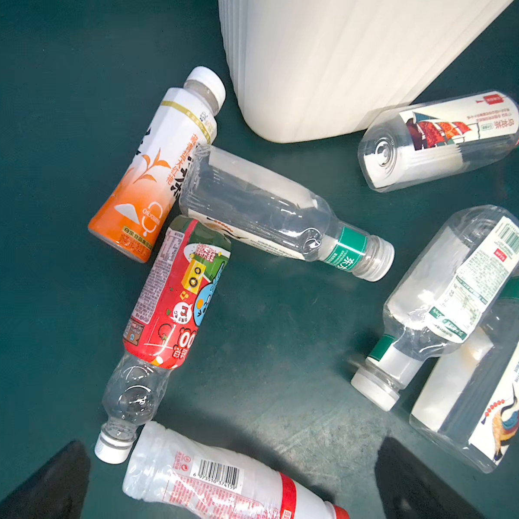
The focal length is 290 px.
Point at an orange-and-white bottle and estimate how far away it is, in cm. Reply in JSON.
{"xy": [128, 222], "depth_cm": 25.5}
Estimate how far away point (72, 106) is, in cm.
32.2
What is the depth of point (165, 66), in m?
0.331
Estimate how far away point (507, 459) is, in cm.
30.1
